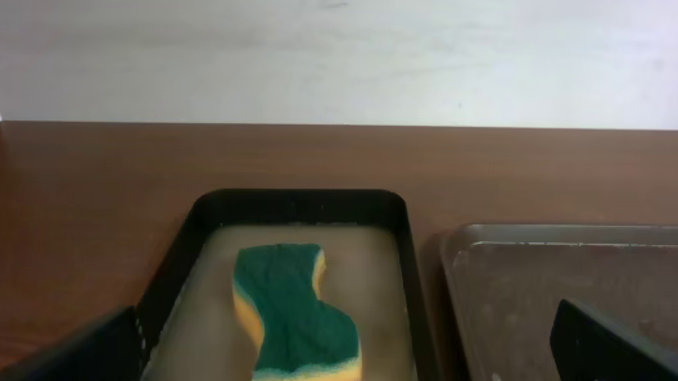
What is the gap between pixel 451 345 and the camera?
0.954 ft

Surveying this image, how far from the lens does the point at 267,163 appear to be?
20.63 inches

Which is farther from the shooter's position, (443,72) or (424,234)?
(443,72)

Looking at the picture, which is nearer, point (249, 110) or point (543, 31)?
point (543, 31)

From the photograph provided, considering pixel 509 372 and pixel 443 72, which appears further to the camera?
pixel 443 72

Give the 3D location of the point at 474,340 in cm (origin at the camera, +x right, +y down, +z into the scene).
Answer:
(9.6, 10.6, 29.5)

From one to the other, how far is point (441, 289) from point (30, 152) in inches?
21.79

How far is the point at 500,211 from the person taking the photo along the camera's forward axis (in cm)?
43.2

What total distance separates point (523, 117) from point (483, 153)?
118mm

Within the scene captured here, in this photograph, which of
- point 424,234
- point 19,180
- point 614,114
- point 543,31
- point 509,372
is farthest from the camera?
point 614,114

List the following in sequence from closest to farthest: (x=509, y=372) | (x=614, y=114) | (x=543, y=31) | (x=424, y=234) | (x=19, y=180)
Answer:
(x=509, y=372) < (x=424, y=234) < (x=19, y=180) < (x=543, y=31) < (x=614, y=114)

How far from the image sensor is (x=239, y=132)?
60.4 cm

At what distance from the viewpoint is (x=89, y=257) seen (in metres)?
0.378

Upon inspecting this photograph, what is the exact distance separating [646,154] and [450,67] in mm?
285

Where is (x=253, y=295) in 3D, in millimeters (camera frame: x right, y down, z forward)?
(-59, 72, 291)

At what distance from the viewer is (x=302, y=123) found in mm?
626

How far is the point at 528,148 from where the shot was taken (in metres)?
0.558

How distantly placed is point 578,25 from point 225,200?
1.646ft

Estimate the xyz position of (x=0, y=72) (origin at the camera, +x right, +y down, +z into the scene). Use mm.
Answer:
(-490, -171, 606)

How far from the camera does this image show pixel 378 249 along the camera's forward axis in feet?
1.237

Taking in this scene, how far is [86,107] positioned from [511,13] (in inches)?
24.45

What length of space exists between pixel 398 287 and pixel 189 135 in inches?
15.75

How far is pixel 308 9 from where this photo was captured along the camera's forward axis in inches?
21.29
